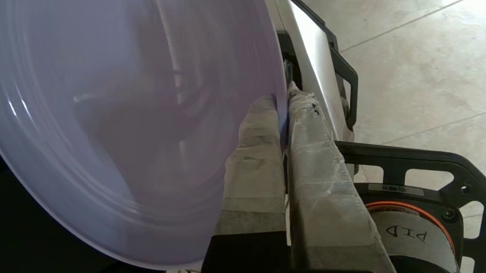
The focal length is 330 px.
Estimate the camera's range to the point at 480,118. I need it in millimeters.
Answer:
934 mm
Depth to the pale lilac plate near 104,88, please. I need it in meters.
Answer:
0.200 m
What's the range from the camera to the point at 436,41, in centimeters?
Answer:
89.6 cm
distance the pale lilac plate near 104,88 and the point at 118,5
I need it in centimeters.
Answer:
5.1 cm
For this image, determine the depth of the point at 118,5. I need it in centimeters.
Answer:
17.4 cm
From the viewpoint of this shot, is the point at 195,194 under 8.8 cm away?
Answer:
no
